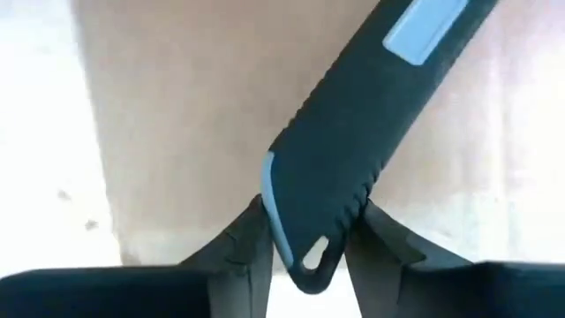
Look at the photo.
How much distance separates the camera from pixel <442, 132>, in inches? It's roughly 4.8 inches from the lens.
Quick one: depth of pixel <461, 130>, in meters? It's 0.122 meters away.
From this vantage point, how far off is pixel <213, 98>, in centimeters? Looks like 13.3 centimeters.
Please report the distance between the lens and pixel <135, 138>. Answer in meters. Somewhere near 0.139 meters.
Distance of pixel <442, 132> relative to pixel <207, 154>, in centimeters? The distance is about 10.7 centimeters.
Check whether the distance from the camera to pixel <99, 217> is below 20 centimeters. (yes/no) yes
